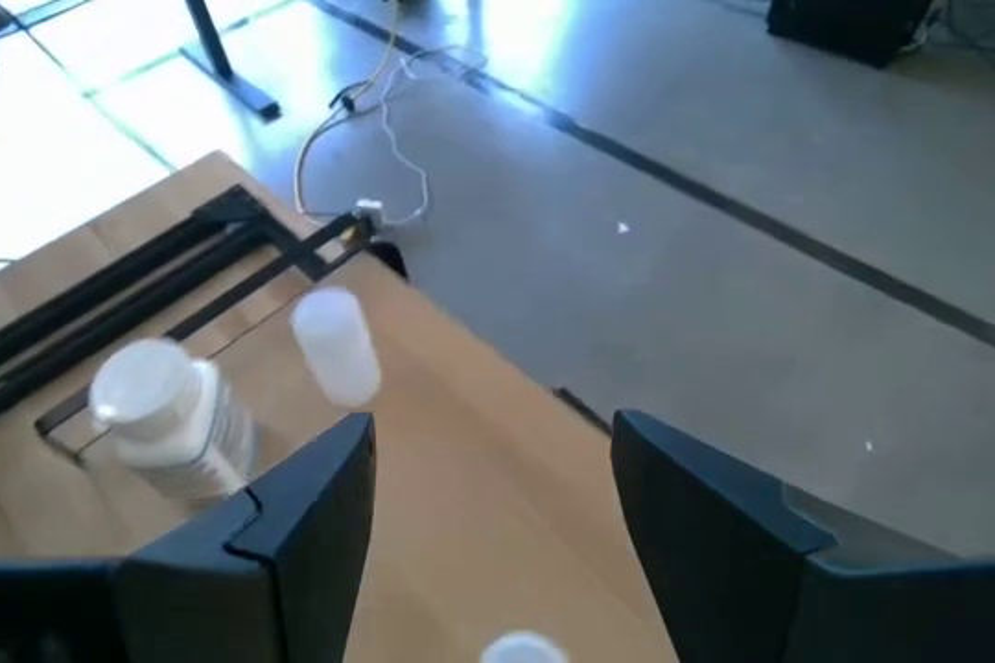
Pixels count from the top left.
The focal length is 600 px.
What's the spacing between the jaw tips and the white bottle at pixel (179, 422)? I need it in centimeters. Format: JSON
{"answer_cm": 17.4}
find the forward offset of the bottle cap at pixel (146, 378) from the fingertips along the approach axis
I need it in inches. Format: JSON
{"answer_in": 4.6}
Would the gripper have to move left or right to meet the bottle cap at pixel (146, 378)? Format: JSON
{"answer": "left"}
